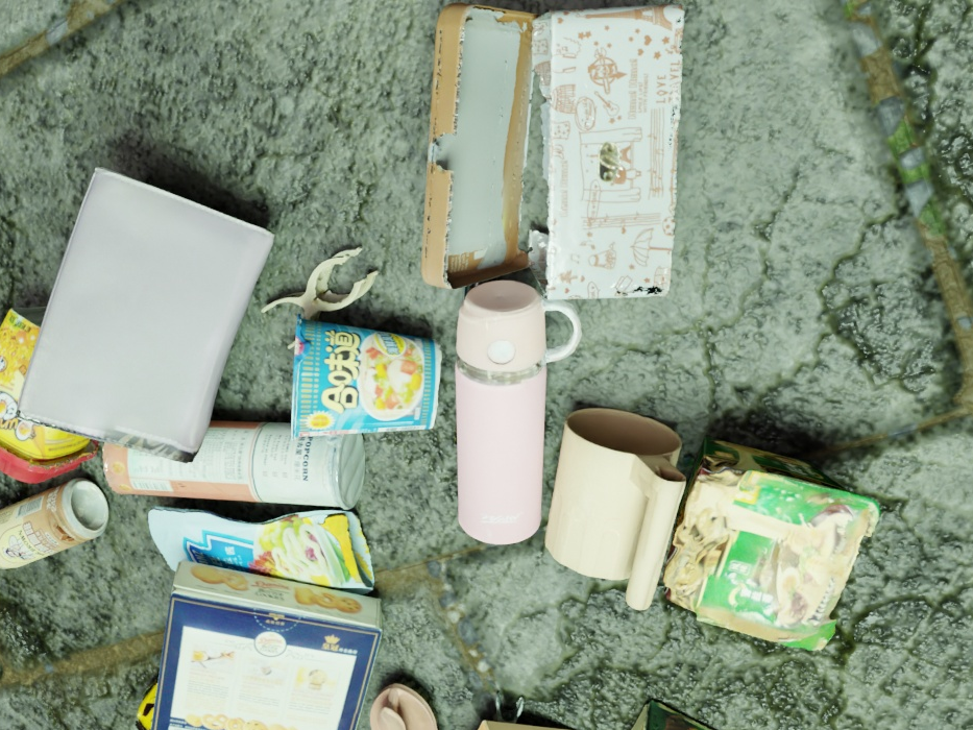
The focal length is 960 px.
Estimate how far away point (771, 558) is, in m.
0.62
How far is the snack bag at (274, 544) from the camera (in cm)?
84.3
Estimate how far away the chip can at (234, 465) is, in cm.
81.0
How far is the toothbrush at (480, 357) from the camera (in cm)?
73.8
